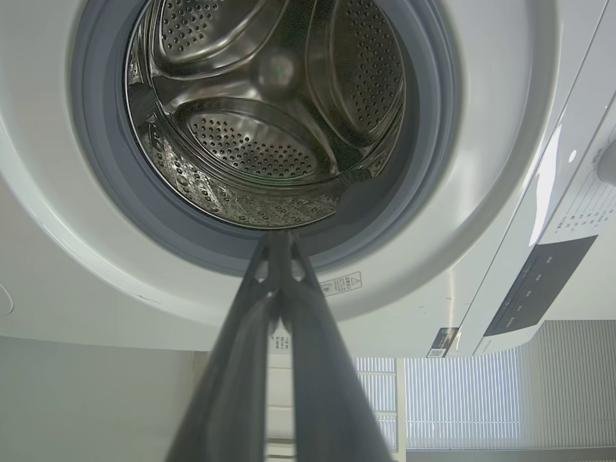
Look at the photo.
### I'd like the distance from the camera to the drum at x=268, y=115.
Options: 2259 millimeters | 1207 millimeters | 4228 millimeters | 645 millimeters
645 millimeters

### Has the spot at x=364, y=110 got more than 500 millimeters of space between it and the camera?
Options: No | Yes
Yes

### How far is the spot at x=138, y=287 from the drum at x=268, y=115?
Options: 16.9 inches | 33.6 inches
16.9 inches

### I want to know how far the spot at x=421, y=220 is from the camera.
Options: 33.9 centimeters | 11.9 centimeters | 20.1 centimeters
33.9 centimeters

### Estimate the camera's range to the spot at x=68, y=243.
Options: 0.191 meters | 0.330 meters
0.330 meters

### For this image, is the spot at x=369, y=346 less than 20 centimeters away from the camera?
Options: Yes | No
No

